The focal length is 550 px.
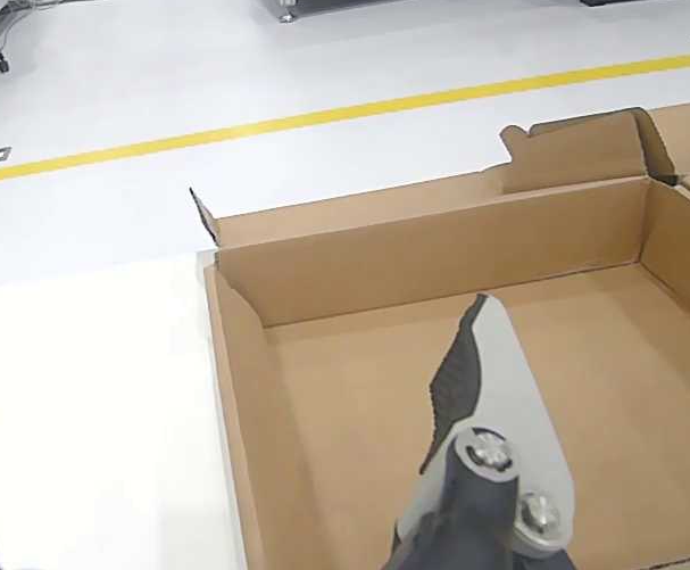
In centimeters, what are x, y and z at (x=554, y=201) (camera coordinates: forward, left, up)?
(42.5, -14.1, 5.8)

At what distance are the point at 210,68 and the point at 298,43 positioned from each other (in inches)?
18.66

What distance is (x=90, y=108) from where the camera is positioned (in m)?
2.347

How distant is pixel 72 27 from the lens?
125.07 inches

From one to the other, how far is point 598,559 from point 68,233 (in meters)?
1.767

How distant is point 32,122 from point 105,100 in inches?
14.41

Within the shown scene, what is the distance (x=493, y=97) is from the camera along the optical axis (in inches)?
90.14

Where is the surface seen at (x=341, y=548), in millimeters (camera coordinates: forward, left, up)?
(291, 1, -136)

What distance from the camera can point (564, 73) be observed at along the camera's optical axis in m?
2.444

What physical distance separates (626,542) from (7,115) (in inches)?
112.44

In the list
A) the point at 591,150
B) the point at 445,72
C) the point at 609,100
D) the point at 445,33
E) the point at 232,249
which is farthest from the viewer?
the point at 445,33

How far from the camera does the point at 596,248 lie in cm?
45.1

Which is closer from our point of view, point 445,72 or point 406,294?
point 406,294

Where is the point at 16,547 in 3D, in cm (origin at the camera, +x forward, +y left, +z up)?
(28.2, 18.7, -15.7)

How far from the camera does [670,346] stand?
1.328ft

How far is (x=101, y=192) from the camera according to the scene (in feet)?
6.087

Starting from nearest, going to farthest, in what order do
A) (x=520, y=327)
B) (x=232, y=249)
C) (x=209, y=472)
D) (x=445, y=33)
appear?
(x=209, y=472)
(x=232, y=249)
(x=520, y=327)
(x=445, y=33)

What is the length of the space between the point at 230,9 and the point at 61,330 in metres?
3.294

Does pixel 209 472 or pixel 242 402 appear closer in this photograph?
pixel 242 402

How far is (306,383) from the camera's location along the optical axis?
0.369 metres

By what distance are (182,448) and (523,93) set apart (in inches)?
89.61

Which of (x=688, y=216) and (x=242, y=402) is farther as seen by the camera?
(x=688, y=216)

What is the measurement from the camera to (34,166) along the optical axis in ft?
6.553
